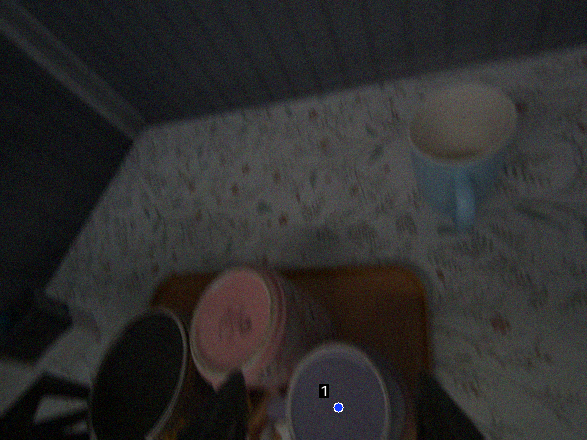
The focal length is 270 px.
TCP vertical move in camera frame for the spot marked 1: down
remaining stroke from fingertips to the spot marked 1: 0.048 metres
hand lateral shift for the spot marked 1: right by 0.007 metres
